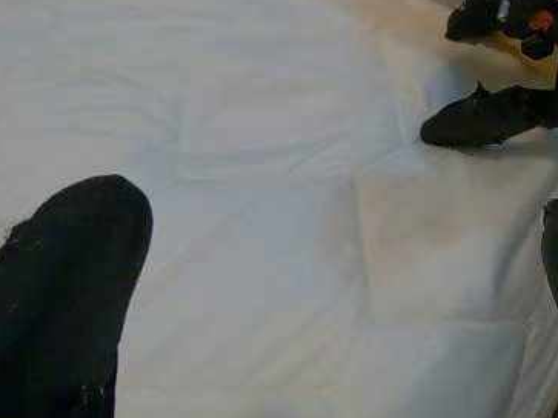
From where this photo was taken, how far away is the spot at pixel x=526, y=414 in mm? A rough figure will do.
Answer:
About 313mm
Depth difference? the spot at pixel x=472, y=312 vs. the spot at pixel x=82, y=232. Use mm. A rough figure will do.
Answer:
About 195mm
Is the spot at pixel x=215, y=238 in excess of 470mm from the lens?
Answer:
No
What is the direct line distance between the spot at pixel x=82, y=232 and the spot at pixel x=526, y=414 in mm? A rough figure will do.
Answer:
About 292mm
